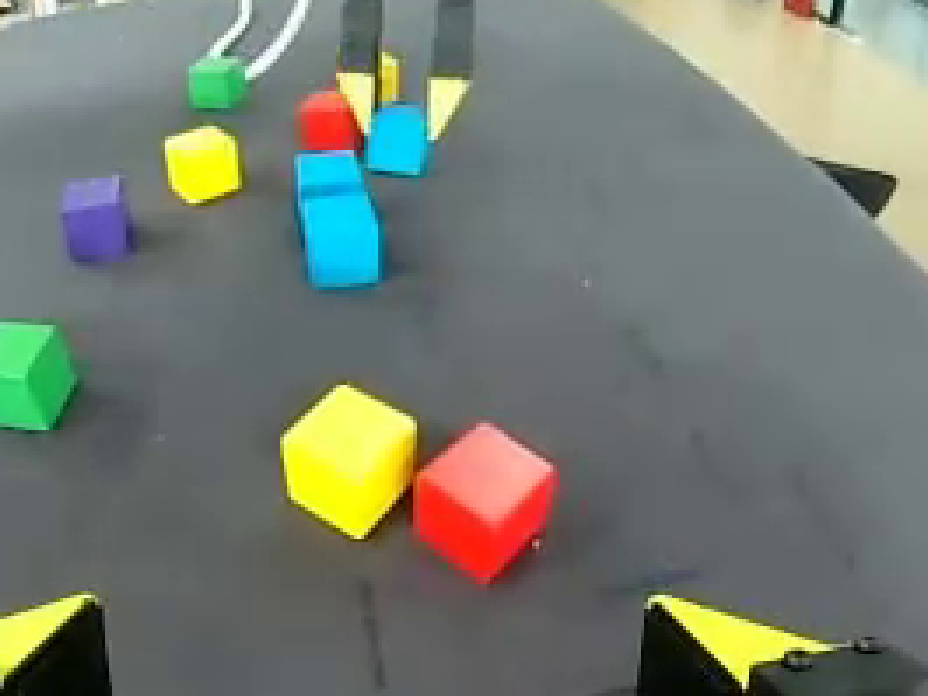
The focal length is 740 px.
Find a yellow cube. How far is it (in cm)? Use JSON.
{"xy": [351, 452], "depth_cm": 21.5}
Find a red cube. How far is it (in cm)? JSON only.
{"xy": [485, 494], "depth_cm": 20.3}
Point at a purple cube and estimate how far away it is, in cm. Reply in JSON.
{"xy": [92, 208], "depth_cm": 32.8}
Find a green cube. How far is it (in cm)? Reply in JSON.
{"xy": [22, 375], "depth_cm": 23.9}
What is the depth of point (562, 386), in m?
0.281
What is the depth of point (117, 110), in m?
0.493
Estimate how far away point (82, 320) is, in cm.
31.0
